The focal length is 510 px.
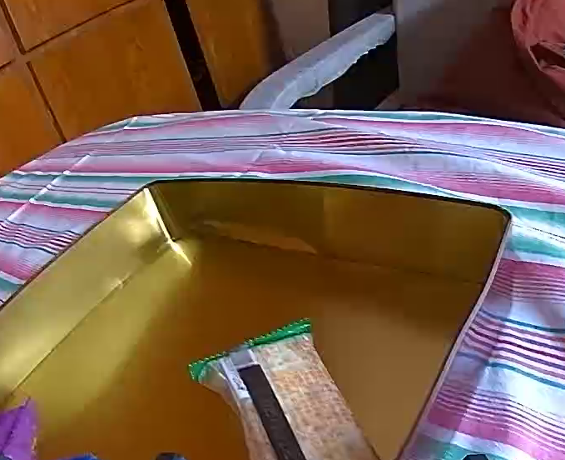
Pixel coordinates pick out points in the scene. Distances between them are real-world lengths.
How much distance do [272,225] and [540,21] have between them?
1.875 ft

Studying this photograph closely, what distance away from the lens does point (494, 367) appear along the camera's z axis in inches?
8.27

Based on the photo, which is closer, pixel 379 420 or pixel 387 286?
pixel 379 420

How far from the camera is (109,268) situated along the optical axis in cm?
36.2

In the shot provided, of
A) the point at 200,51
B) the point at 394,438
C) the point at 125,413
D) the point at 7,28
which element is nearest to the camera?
the point at 394,438

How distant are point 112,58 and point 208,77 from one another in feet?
0.897

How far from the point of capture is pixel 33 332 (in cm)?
31.5

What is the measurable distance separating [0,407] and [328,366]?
0.226m

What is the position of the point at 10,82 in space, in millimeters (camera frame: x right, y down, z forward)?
(-500, -291, 826)

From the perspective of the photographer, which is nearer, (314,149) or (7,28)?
(314,149)

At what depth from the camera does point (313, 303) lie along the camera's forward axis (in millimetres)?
287

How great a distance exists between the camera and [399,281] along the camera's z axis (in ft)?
0.918

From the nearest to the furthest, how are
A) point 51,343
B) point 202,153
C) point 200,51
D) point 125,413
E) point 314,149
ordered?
point 125,413 → point 51,343 → point 314,149 → point 202,153 → point 200,51

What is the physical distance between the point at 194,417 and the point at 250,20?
1266 millimetres

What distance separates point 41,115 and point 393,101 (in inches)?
27.56

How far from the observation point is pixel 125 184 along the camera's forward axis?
53.8cm

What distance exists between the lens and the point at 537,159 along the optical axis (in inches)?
13.56

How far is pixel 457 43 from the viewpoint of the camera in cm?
88.3

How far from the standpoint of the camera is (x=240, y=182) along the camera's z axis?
33.4cm

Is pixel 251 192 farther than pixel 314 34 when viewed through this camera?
No

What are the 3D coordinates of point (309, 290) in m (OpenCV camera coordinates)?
(0.016, 0.035, 0.297)

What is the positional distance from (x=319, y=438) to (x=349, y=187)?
14.7 centimetres

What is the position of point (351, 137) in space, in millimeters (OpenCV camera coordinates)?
(60, -83, 447)
